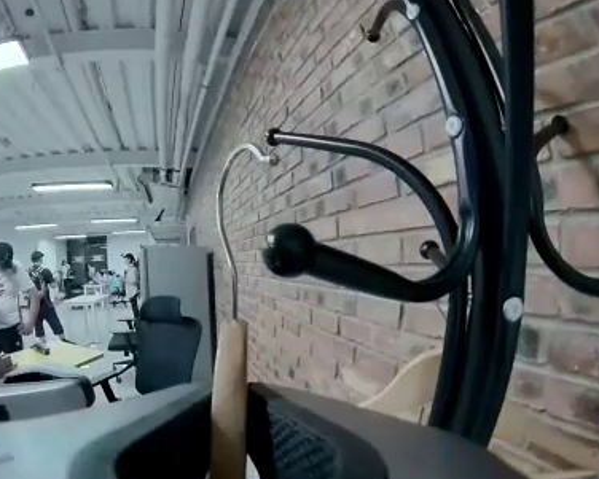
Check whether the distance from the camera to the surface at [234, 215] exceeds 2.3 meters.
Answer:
No
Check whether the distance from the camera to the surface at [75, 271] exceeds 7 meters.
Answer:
No
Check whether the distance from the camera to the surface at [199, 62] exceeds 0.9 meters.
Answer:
Yes
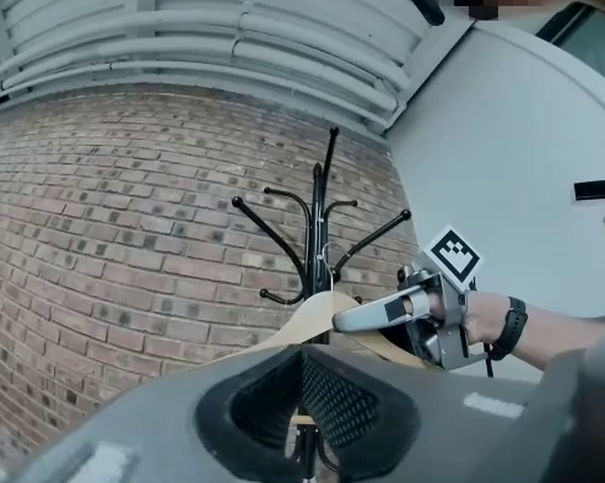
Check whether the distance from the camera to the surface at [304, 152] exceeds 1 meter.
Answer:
No
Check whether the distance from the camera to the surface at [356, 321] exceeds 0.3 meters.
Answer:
No
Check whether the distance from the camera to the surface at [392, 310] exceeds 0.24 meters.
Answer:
No
